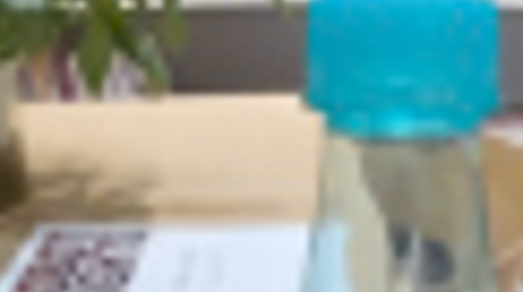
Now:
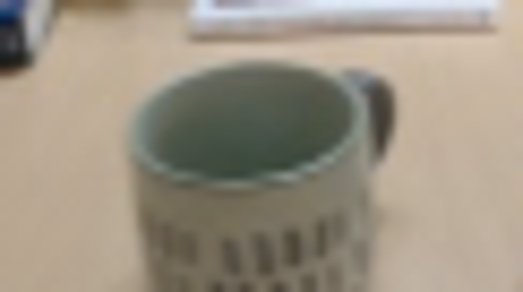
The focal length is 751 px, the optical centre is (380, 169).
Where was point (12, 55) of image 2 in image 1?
out of view
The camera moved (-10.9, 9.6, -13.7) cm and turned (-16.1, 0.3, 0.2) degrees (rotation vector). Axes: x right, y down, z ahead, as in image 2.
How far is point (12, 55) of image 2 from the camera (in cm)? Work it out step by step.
In image 1: out of view, so can't triangulate
Depth by eye ≈ 51.0 cm
